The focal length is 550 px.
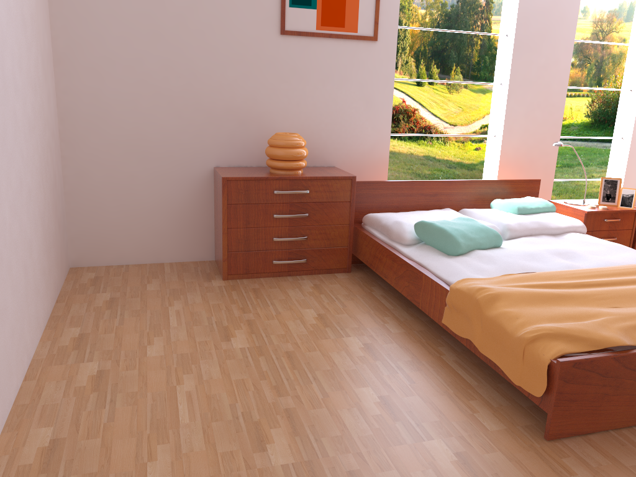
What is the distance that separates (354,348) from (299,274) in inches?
40.2

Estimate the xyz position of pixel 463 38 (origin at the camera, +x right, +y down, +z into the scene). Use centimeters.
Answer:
(156, -214, 589)

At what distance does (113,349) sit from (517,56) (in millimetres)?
3279

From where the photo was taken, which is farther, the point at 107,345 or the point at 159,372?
the point at 107,345

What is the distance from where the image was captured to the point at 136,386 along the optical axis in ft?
6.88

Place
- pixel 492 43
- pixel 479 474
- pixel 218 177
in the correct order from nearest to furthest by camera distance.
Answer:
pixel 479 474, pixel 218 177, pixel 492 43

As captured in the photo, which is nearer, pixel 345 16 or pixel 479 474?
pixel 479 474

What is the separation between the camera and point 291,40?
11.3 feet

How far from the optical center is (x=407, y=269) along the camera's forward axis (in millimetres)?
2825

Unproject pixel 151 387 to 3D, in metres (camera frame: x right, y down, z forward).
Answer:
(-0.63, 0.57, 2.09)

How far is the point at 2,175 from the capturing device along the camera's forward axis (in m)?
1.94

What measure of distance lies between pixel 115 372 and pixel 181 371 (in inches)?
10.0

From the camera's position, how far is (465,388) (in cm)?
217

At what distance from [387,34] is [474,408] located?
251 centimetres

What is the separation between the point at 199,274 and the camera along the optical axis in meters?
3.36

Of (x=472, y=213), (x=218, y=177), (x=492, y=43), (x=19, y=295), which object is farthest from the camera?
(x=492, y=43)

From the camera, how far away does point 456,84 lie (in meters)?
6.01

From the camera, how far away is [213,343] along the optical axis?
8.12ft

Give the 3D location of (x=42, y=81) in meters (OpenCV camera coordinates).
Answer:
(-1.38, -0.79, 2.76)

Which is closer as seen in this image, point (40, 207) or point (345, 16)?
point (40, 207)

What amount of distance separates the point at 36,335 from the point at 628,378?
2331mm

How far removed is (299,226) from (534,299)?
5.01ft

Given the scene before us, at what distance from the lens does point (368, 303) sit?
9.88ft
